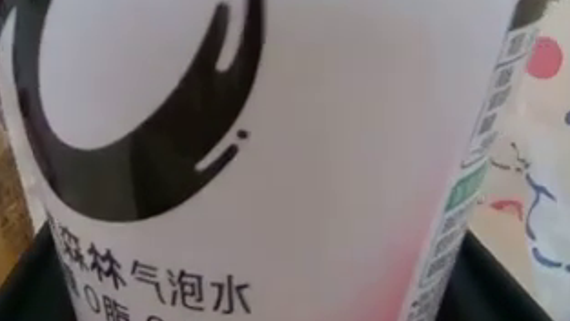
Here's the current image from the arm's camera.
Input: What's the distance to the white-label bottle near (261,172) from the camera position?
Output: 0.059 metres
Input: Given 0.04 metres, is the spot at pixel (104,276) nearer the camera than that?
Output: No
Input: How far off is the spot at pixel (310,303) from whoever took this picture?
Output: 0.066 metres
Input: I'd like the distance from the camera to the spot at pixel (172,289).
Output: 0.066 metres
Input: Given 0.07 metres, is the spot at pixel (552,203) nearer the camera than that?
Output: No
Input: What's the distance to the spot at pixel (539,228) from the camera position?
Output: 0.164 metres
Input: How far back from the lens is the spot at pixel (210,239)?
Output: 0.062 metres
